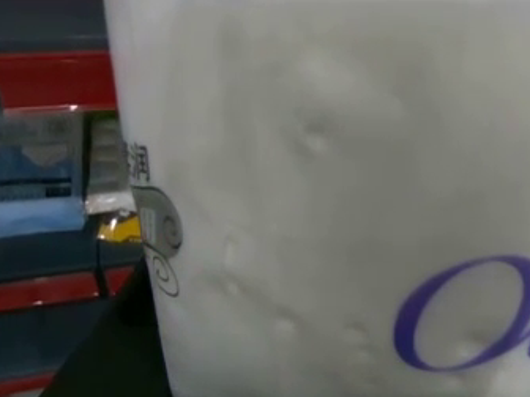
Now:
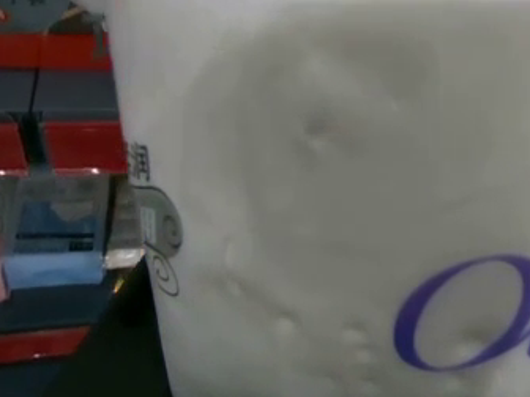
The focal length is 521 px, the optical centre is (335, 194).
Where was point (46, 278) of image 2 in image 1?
[24, 225]
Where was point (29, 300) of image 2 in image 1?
[8, 249]
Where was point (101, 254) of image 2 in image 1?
[81, 199]
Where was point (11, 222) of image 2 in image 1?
out of view
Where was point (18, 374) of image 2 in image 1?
[11, 321]
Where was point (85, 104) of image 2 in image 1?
[33, 32]
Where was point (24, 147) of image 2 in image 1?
out of view
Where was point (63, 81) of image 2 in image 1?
[5, 5]
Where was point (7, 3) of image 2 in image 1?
out of view
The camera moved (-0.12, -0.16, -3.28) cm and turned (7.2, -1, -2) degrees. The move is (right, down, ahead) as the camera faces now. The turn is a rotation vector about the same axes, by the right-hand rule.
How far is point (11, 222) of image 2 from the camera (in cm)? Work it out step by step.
Match in image 1: out of view, so can't triangulate
Depth by eye: about 69.9 cm
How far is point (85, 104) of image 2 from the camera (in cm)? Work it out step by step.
Match in image 1: (33, 32)
Lens distortion: small
Without the rotation = (33, 32) rotated by (-7.2, 1, 2) degrees = (59, 93)
Parallax in x = 59 - 85 = -26 px
Pixels from centre = 59 - 335 = -276 px
Depth = (focal length * move right - pixels from centre * move ahead) / parallax = (521 * (-0.12) - (-276) * (-3.28)) / (-26) = (-62.52 - 905.28) / (-26) = -967.8 / (-26) = 37.2 cm
